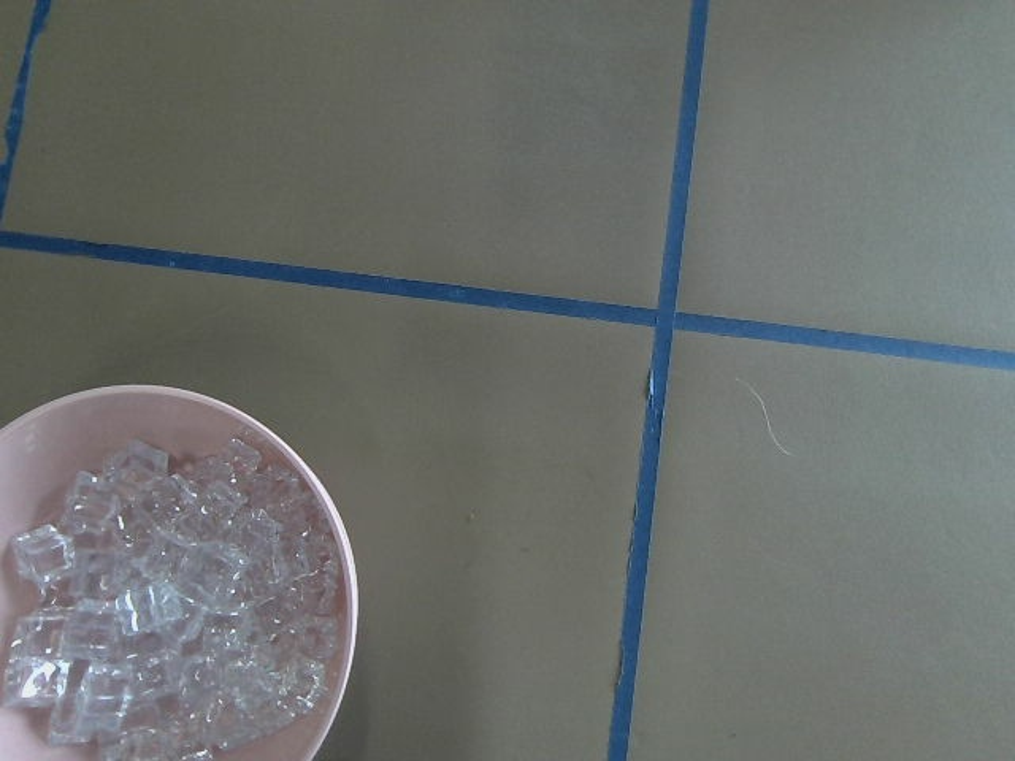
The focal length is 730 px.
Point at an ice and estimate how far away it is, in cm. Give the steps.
Location: (43, 554)
Edge pixels: (34, 530), (53, 580)
Size in pixels = sqrt((53 - 34)^2 + (580 - 530)^2) = 53 px
Physical size ≈ 2.7 cm
Depth = focal length * physical size / size in pixels = 730 * 2.7 / 53 = 37.2 cm
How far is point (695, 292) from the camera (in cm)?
42.3
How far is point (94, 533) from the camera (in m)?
0.38
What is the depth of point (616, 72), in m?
0.44
